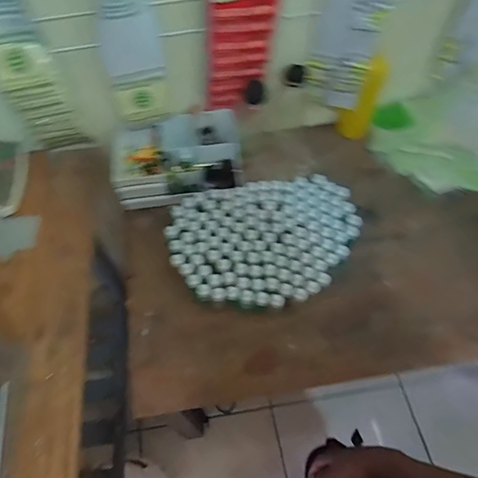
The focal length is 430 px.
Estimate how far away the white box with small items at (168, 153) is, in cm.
82.5
